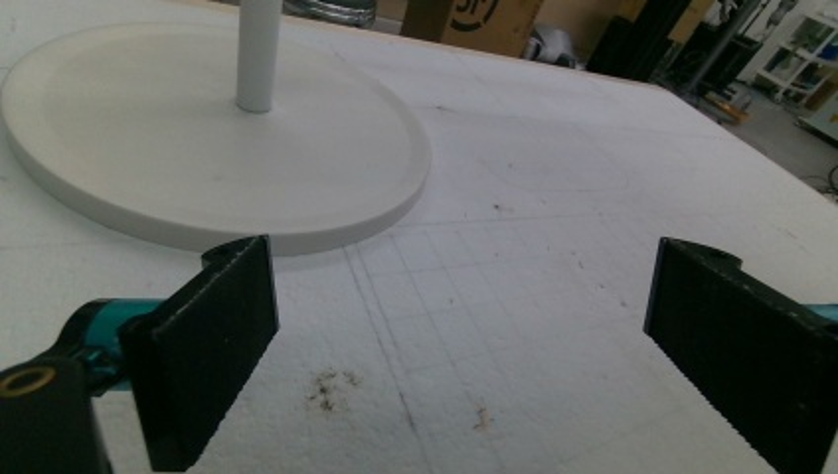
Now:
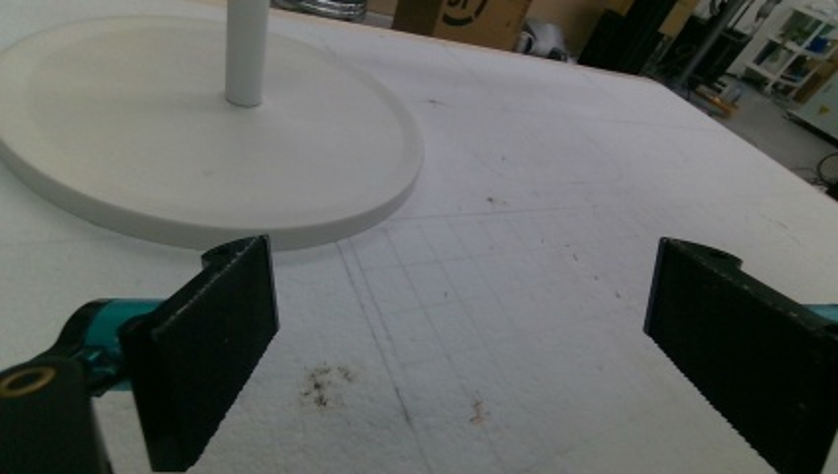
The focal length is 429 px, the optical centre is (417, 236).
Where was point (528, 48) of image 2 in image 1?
[536, 54]
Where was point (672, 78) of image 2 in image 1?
[681, 84]
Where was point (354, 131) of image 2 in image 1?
[362, 137]
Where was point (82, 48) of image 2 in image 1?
[97, 54]
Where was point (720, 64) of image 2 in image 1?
[730, 70]
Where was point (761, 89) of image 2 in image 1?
[772, 97]
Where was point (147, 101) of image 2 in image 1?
[160, 107]
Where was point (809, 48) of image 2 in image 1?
[821, 55]
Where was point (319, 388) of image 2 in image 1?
[324, 392]
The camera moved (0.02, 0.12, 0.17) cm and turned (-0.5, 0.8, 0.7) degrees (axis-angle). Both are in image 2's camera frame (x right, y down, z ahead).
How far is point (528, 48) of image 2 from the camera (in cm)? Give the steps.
Match in image 1: (536, 54)
Lens distortion: small
Without the rotation = (536, 54) rotated by (0.5, -0.8, -0.7) degrees = (528, 49)
Parallax in y = 49 - 48 = 1 px, too small to triangulate
Depth by eye ~ 225.6 cm
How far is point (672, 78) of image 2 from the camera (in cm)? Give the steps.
Match in image 1: (681, 84)
Lens distortion: small
Without the rotation = (681, 84) rotated by (0.5, -0.8, -0.7) degrees = (672, 78)
Parallax in x = 672 - 672 = 0 px, too small to triangulate
Depth by eye ~ 291.5 cm
